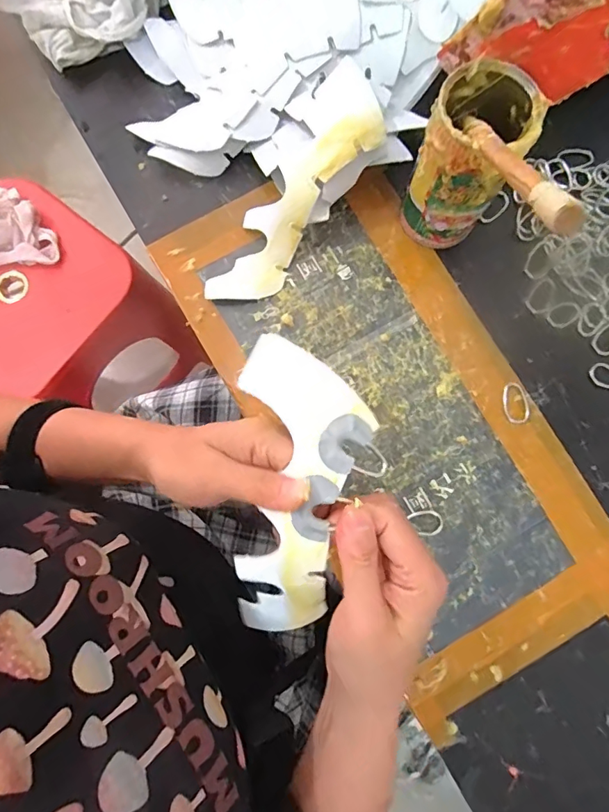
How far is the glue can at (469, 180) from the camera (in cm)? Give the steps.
Endpoints: (522, 69), (405, 230)
True size ≈ 14.8 cm
Size in pixels = √((522 - 405)² + (230 - 69)²) = 199 px
Focal length ≈ 480 px
Depth = focal length × true size / size in pixels = 480 × 14.8 / 199 = 35.7 cm
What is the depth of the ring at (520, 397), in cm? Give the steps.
Endpoints: (511, 382), (518, 425)
True size ≈ 3.5 cm
Size in pixels = √((518 - 511)² + (425 - 382)²) = 44 px
Depth = focal length × true size / size in pixels = 480 × 3.5 / 44 = 38.2 cm
